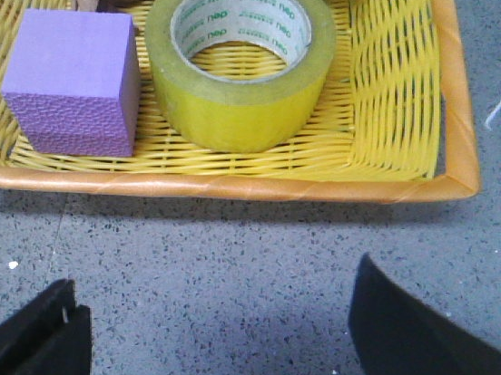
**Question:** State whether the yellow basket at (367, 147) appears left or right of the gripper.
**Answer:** right

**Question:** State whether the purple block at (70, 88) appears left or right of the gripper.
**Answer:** left

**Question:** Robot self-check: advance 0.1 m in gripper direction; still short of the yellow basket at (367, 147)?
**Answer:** yes

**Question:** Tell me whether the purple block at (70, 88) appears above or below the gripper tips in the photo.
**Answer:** above

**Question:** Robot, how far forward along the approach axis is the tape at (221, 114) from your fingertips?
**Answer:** approximately 14.5 cm

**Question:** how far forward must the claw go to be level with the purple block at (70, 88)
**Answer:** approximately 13.2 cm

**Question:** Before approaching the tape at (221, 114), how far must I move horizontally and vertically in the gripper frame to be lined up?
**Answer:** right by 0.4 cm; up by 2.2 cm

